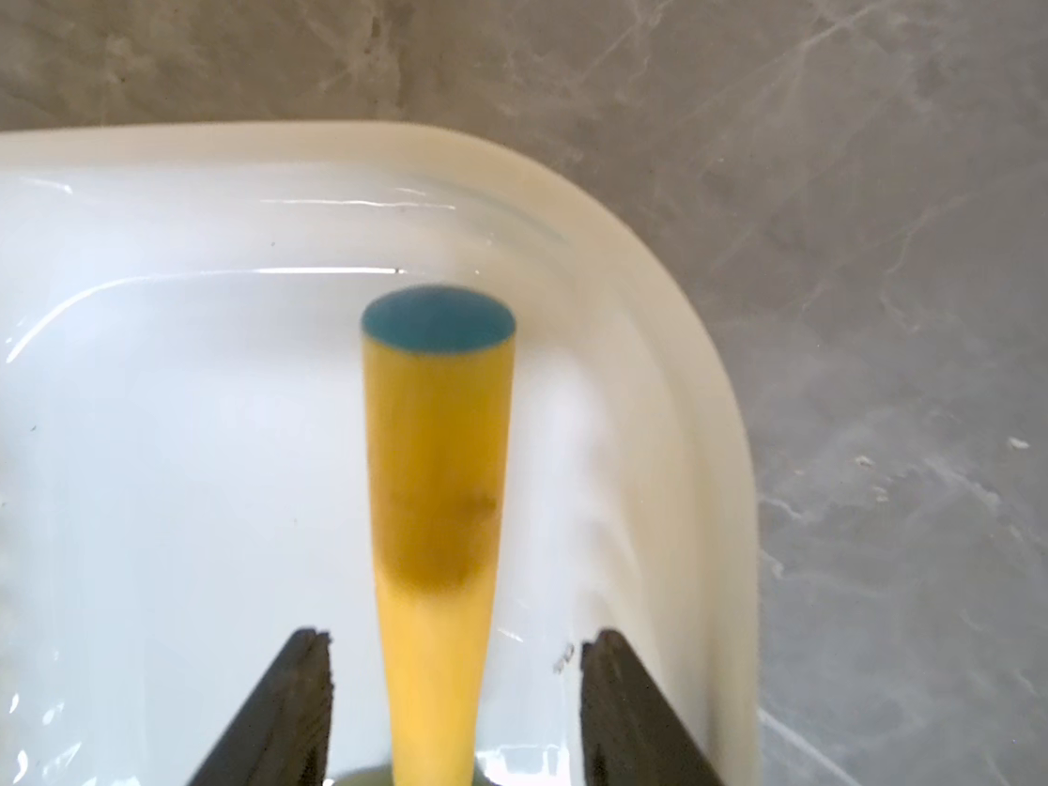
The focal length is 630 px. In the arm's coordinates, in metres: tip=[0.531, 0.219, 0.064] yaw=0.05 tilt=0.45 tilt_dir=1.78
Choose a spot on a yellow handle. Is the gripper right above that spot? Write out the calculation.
Yellow handle: pixel (438, 469)
Spot straight below the gripper: (455, 598)
Error right in the picture: about -0.003 m
Error up in the picture: about 0.024 m
Picture right, in the arm's axes = (cos(yaw), sin(yaw)) = (cos(0.05), sin(0.05)) = (0.999, 0.050)
Picture up, in the arm's axes = (-sin(yaw), cos(yaw)) = (-0.050, 0.999)
Move = error right * picture right + error up * picture up = -0.003 * (0.999, 0.050) + 0.024 * (-0.050, 0.999) = (-0.004, 0.024) m
Goal = tip + move = (0.531, 0.219) + (-0.004, 0.024) = (0.527, 0.243) m
Length of the move = sqrt((-0.004)^2 + 0.024^2) = 0.024 m
Lined up (within 0.02 m)? 0.024 >= 0.02, so no
